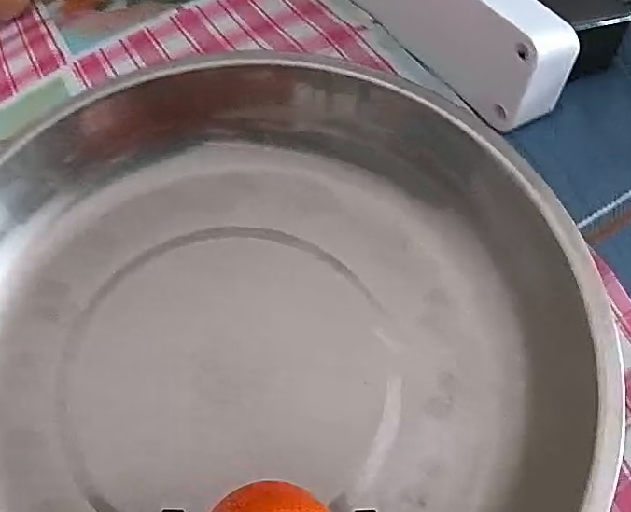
depth to the steel bowl seen at <453, 186> (centimetres):
18.5
depth of the metal bowl seen at <247, 336> (centimetres):
18.1
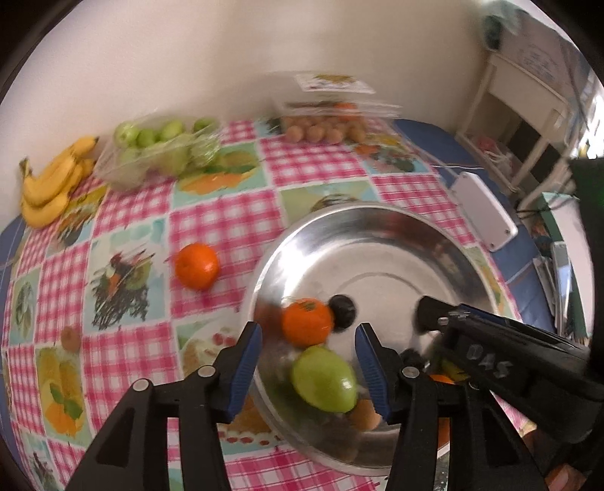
depth to the loose tangerine seen at <196, 265> (centimetres):
16.5
depth of the steel bowl seen at <381, 241> (centimetres):
22.5
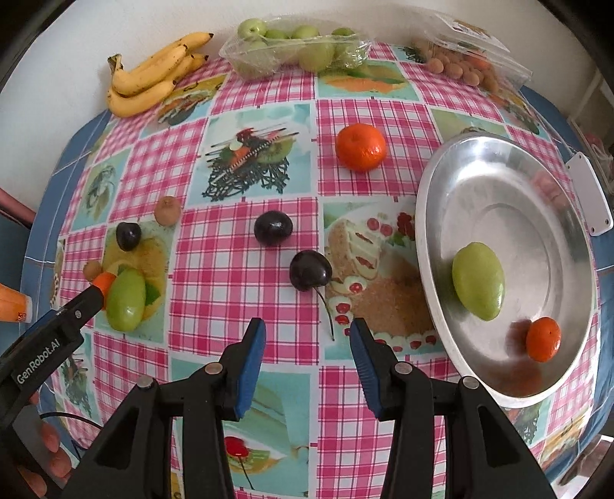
depth to the dark cherry seen at <310, 270> (centimetres):
14.7
depth of the green mango seen at <478, 280> (centimetres):
11.8
